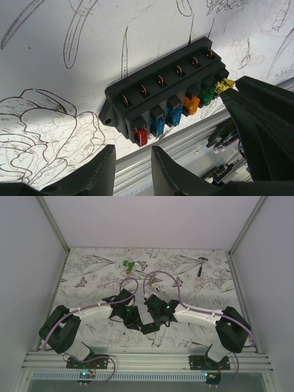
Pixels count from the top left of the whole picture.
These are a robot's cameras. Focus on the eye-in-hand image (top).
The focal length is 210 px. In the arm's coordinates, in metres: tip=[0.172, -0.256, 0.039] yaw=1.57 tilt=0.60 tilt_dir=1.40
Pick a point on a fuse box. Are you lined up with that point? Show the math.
Fuse box: at (170, 95)
Spot straight below the gripper: (105, 120)
Error right in the image ~ 0.044 m
Error up in the image ~ 0.021 m
Image right, in the arm's axes = (cos(yaw), sin(yaw)) = (cos(1.57), sin(1.57)) = (0.001, 1.000)
Image up, in the arm's axes = (-sin(yaw), cos(yaw)) = (-1.000, 0.001)
Move = error right * image right + error up * image up = 0.044 * (0.001, 1.000) + 0.021 * (-1.000, 0.001) = (-0.021, 0.044) m
Goal = tip + move = (0.172, -0.256) + (-0.021, 0.044) = (0.151, -0.212) m
Length of the move = sqrt((-0.021)**2 + 0.044**2) = 0.049 m
Lined up (within 0.02 m)? 0.049 >= 0.02, so no
